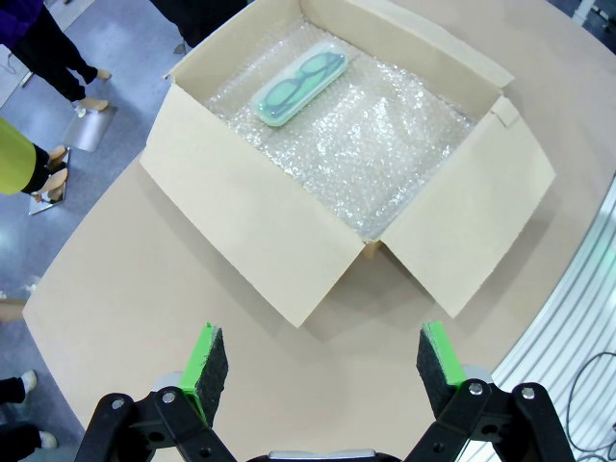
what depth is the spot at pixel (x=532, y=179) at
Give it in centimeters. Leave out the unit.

36.2

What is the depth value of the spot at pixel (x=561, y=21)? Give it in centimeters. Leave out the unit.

47.8

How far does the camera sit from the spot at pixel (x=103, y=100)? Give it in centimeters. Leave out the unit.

176.9

